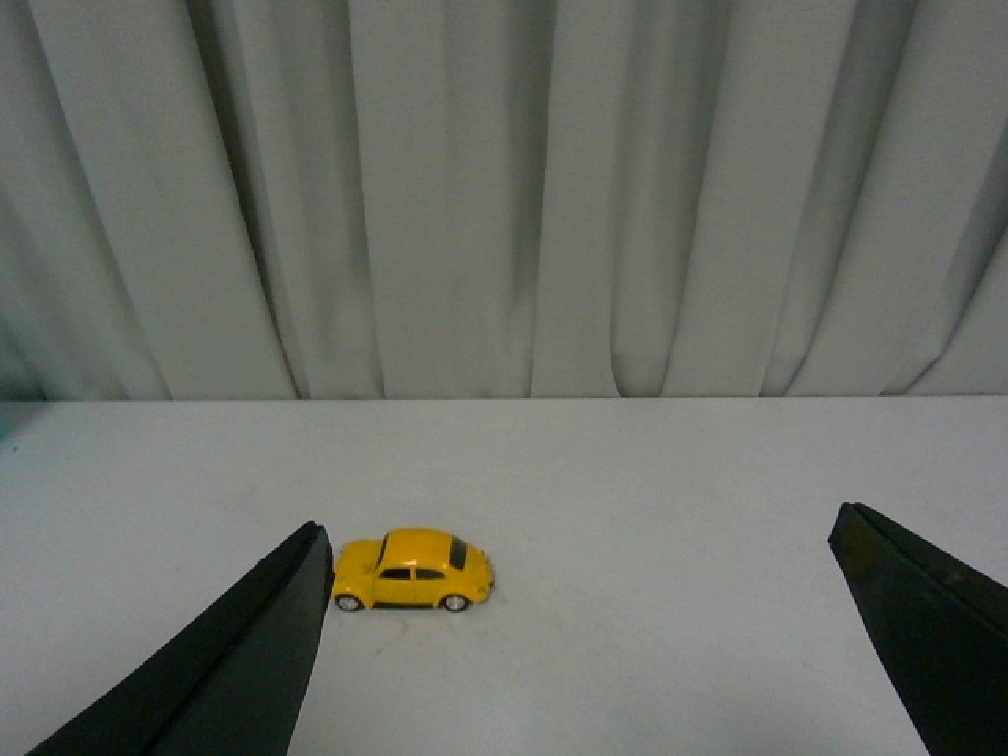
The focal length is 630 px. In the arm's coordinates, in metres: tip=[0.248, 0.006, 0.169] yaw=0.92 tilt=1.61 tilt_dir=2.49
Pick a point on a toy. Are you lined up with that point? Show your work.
Toy: pixel (418, 566)
Spot straight below the gripper: below the image
Gap right in the image ~ -0.064 m
Gap up in the image ~ 0.199 m
Image right, in the arm's axes = (cos(yaw), sin(yaw)) = (cos(0.92), sin(0.92)) = (0.606, 0.796)
Image up, in the arm's axes = (-sin(yaw), cos(yaw)) = (-0.796, 0.606)
Move = gap right * image right + gap up * image up = -0.064 * (0.606, 0.796) + 0.199 * (-0.796, 0.606) = (-0.197, 0.070) m
Target = tip + move = (0.248, 0.006) + (-0.197, 0.070) = (0.051, 0.076) m
Length of the move = sqrt((-0.197)**2 + 0.070**2) = 0.209 m
Lined up (within 0.02 m)? 0.209 >= 0.02, so no
